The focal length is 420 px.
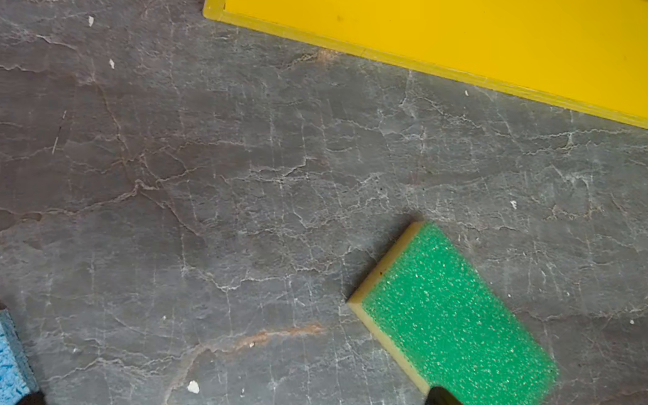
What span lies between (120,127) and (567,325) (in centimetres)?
31.8

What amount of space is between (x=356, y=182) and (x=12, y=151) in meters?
0.208

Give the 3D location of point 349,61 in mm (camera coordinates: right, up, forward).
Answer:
(15, 92, 298)

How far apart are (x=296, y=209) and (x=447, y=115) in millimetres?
132

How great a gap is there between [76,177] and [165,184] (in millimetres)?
50

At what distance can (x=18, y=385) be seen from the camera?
0.599 feet

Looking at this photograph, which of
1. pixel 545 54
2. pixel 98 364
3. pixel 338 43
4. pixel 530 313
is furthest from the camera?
pixel 545 54

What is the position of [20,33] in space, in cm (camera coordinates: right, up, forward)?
(-17.8, 9.3, 21.4)

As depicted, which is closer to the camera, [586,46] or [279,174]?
[279,174]

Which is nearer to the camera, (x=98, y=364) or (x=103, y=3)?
(x=98, y=364)

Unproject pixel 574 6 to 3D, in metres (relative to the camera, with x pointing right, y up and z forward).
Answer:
(0.187, 0.143, 0.366)

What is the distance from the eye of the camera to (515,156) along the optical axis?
0.339 meters

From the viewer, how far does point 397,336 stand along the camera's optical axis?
0.851ft

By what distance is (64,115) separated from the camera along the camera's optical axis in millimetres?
219

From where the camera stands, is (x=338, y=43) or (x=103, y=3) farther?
(x=338, y=43)

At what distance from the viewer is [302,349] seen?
25.6cm

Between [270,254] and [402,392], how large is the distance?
110 millimetres

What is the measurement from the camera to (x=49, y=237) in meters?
0.208

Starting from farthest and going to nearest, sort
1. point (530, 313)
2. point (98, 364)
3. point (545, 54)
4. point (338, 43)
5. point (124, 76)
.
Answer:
1. point (545, 54)
2. point (530, 313)
3. point (338, 43)
4. point (124, 76)
5. point (98, 364)

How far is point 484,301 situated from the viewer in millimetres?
285

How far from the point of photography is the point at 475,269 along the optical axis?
31.1 centimetres

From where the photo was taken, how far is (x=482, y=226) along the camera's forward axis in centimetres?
31.9

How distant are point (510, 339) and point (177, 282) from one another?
0.659 feet
